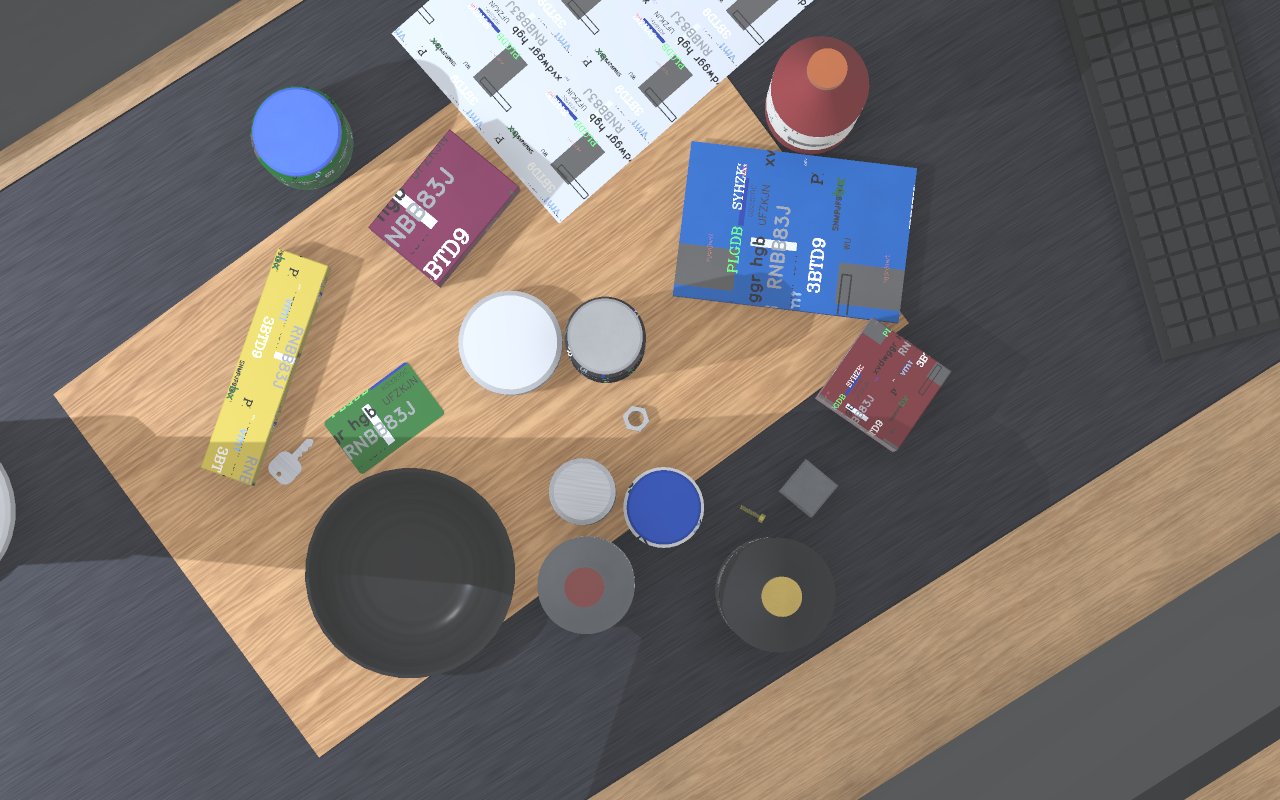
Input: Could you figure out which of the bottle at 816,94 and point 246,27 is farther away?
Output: point 246,27
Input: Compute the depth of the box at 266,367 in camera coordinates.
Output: 3.39 m
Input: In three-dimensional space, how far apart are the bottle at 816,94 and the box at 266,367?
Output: 0.53 m
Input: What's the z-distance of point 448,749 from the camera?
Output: 3.41 m
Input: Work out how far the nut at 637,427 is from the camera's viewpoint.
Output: 3.41 m
